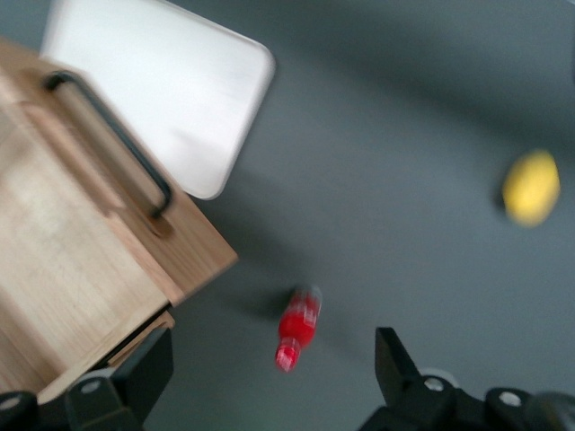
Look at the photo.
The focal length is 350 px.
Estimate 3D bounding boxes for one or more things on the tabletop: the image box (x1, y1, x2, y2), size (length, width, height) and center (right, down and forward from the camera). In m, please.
1. red bottle: [276, 286, 322, 373], [0.048, 0.048, 0.181], [0.020, 0.150, 0.508] m
2. yellow lemon: [502, 150, 560, 227], [0.109, 0.078, 0.055], [0.352, -0.033, 0.490] m

